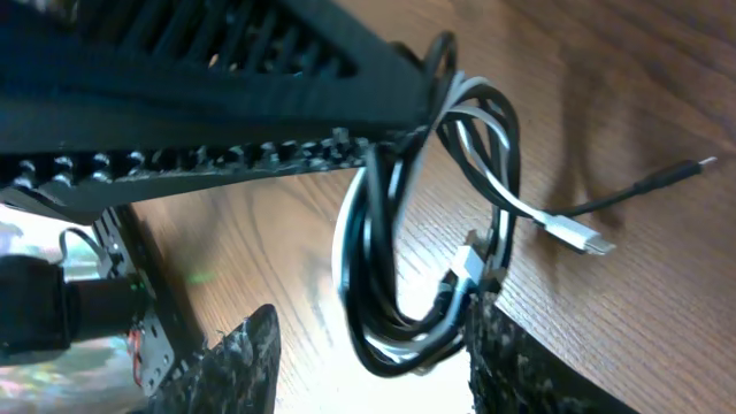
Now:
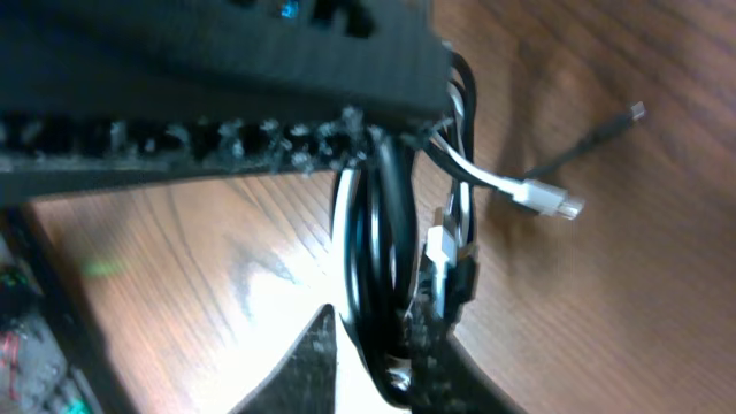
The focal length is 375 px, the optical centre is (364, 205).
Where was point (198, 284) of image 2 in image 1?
[275, 288]
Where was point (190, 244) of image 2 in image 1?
[268, 253]
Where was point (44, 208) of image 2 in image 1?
[156, 228]
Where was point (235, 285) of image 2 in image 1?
[306, 288]
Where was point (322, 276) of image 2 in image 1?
hidden
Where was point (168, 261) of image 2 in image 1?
[251, 268]
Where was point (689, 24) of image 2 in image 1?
out of view
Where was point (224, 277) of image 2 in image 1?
[297, 281]
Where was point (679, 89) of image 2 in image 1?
out of view
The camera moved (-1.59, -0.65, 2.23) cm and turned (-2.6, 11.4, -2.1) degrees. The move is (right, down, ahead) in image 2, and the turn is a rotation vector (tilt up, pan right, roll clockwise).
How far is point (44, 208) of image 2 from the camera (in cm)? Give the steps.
In image 1: (156, 228)
Lens distortion: small
With the camera's turn undone = (156, 228) rotated by (2.6, -11.4, 2.1) degrees = (45, 203)
Shift in y = 203 − 208 = -5 px, too small to triangulate
Depth ≈ 37.3 cm
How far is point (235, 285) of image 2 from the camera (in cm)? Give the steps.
In image 1: (306, 288)
Lens distortion: small
With the camera's turn undone = (306, 288) rotated by (2.6, -11.4, 2.1) degrees = (224, 271)
Shift in y = 271 − 285 = -14 px
Pixels from centre = 271 − 205 = 66 px
Depth = (focal length × move down − pixels from centre × move ahead) / shift = (375 × (-0.65) − 66 × 2.23) / (-14) = (-243.75 − 147.18) / (-14) = -390.93 / (-14) = 27.9 cm
